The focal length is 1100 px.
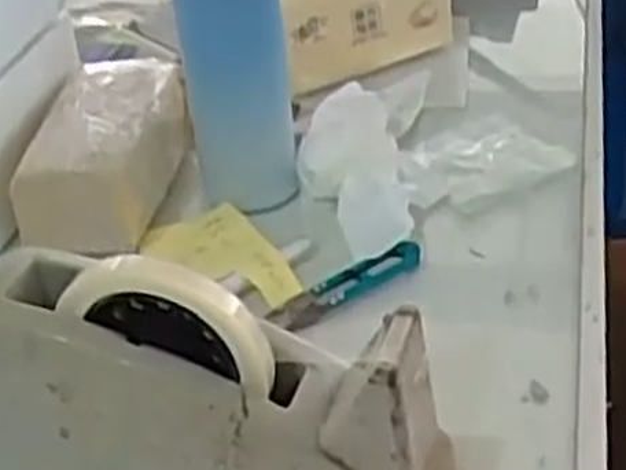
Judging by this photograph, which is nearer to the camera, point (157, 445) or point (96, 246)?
point (157, 445)

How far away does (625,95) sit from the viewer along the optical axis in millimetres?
1179

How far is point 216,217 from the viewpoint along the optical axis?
0.692m

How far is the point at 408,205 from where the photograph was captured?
0.685 meters

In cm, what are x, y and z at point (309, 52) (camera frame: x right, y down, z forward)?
(-0.3, -13.8, 82.7)

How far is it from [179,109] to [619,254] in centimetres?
49.2

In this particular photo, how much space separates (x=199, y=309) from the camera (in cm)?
45.9

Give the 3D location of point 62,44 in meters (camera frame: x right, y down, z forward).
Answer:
(-0.174, -0.132, 0.752)

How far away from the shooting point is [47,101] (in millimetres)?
716

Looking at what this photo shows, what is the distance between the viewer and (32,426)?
492mm

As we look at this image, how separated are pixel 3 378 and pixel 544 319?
0.306 meters

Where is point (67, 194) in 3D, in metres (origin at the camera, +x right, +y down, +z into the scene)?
(-0.146, -0.024, 0.651)

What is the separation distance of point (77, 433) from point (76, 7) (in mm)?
639

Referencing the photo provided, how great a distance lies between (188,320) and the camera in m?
0.476

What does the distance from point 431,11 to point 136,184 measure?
0.929ft

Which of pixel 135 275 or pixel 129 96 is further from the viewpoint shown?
pixel 129 96

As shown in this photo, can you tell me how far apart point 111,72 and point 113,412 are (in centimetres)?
32.5

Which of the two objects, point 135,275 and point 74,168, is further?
point 74,168

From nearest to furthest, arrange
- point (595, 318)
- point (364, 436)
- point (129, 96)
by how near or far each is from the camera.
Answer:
point (364, 436) < point (595, 318) < point (129, 96)

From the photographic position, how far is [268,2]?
2.121 ft

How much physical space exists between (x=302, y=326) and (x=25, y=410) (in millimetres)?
185

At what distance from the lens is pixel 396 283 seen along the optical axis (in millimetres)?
640

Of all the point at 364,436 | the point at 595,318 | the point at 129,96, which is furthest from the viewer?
the point at 129,96
